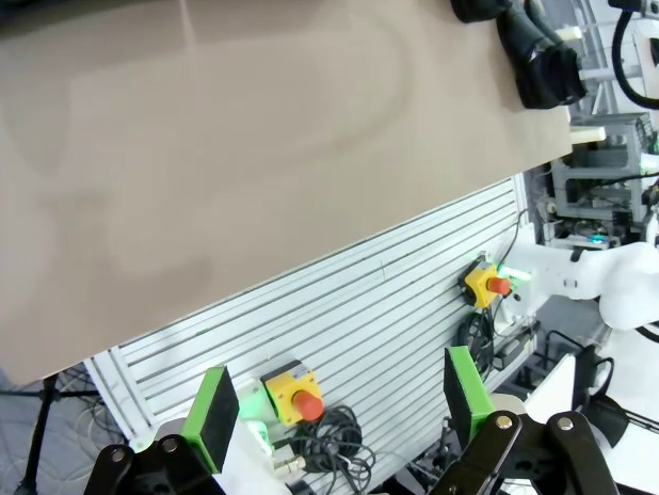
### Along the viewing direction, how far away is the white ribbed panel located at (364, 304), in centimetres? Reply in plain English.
In camera coordinates, the white ribbed panel located at (364, 304) has a depth of 70.9cm.

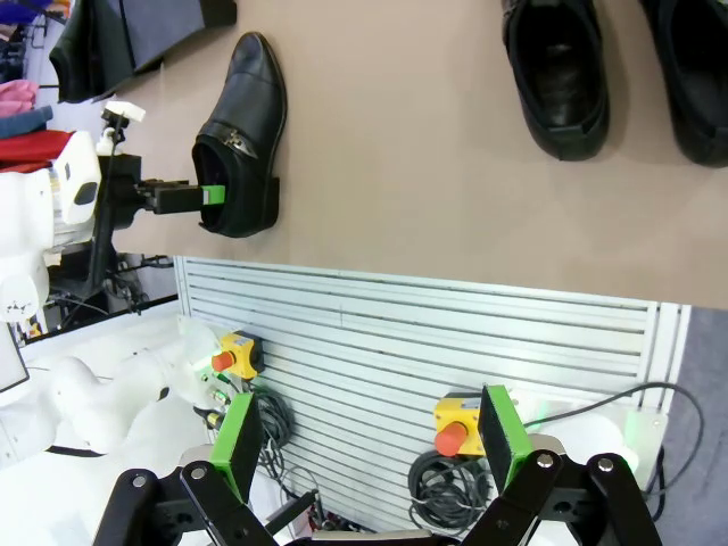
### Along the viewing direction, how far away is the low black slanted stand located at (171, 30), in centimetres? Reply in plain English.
In camera coordinates, the low black slanted stand located at (171, 30) has a depth of 49.4cm.

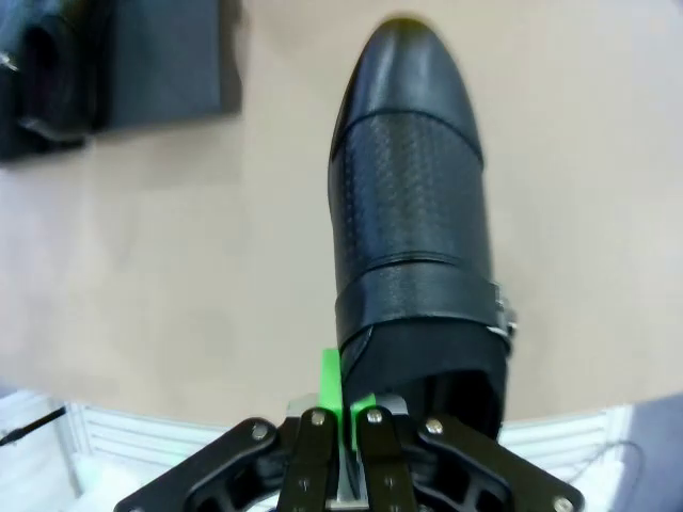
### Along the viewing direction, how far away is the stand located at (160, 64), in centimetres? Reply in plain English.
In camera coordinates, the stand located at (160, 64) has a depth of 32.8cm.

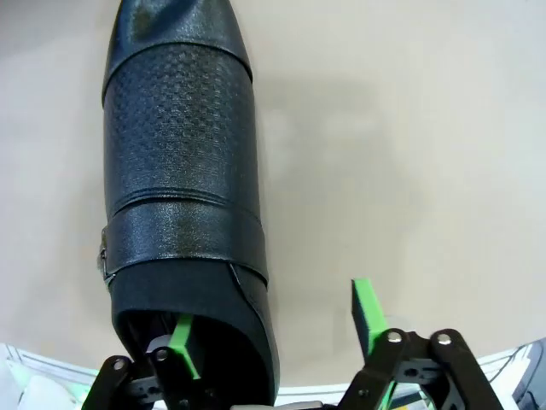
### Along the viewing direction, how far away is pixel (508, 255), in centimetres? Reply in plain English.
In camera coordinates, pixel (508, 255) has a depth of 20.4cm.

